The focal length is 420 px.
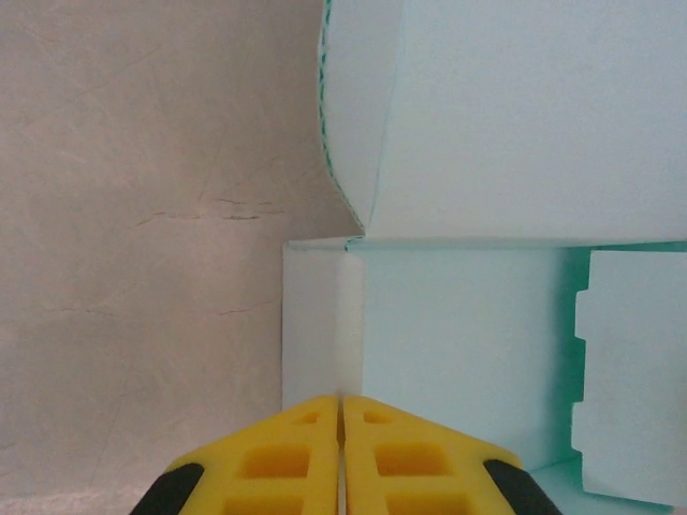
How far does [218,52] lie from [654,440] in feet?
0.63

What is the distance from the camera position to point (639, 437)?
150mm

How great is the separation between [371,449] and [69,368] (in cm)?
8.2

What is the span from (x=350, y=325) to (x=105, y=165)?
0.240 ft

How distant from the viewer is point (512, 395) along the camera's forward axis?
16.0cm

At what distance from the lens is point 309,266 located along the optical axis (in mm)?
105

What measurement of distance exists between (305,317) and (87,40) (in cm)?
8.6

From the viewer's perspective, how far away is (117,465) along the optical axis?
0.364ft

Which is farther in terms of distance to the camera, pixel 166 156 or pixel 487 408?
pixel 487 408

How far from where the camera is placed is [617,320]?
15.2 centimetres

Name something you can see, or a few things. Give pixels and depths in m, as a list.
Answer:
- slotted white tab panel (633, 376): 0.150 m
- paper box (462, 354): 0.149 m

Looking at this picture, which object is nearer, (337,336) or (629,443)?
(337,336)

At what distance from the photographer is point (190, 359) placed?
0.12m

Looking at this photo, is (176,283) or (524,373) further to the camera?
(524,373)

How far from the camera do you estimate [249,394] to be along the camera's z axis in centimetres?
12.6

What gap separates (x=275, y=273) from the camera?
0.415 ft

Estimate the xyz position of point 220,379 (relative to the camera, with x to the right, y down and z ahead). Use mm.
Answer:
(-34, 35, 121)

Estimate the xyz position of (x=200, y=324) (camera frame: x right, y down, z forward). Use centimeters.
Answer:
(-3.8, 1.8, 11.8)
